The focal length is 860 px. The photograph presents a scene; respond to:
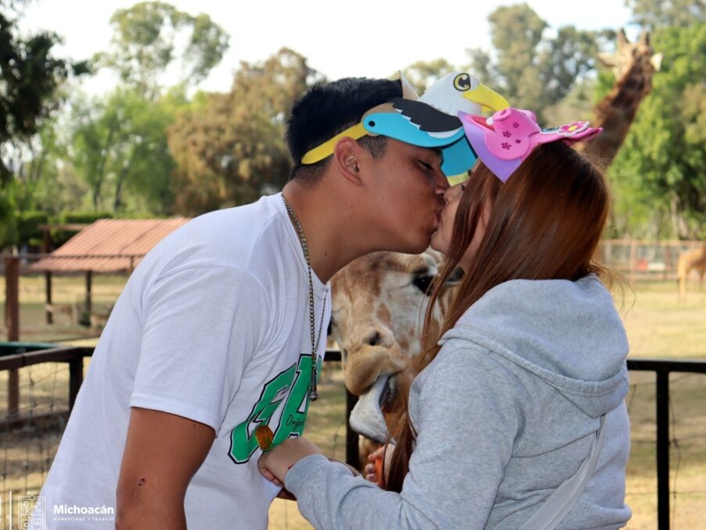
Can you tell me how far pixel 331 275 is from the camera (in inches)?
79.5

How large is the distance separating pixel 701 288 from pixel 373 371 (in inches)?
1011

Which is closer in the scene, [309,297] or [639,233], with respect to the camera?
[309,297]

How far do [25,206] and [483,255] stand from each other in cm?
4626

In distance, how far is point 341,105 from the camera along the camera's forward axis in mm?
2025

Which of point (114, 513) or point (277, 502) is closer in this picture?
point (114, 513)

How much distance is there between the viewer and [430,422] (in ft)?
4.56

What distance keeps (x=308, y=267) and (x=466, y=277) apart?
1.15 ft

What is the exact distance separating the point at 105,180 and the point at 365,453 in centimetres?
6201

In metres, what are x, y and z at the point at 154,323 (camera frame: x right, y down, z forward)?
(-0.34, 0.10, 1.51)

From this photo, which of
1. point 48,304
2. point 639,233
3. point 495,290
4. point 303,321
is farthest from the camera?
point 639,233

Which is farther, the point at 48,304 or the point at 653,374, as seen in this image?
the point at 48,304

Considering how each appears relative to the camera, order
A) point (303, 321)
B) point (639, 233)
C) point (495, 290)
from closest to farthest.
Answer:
point (495, 290) < point (303, 321) < point (639, 233)

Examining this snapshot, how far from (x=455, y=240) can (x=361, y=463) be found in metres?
2.23

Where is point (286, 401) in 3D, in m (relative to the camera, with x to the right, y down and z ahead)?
(-0.14, 0.29, 1.84)

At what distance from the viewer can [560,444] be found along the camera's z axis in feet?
4.81

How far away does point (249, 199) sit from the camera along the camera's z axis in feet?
120

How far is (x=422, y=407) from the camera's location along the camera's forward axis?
4.72 feet

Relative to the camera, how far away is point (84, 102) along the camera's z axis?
6264 cm

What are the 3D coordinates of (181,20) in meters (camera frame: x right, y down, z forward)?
(-14.75, -21.07, 74.73)

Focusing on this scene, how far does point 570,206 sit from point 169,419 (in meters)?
0.81

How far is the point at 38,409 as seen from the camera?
8.74 metres

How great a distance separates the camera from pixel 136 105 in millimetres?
62055
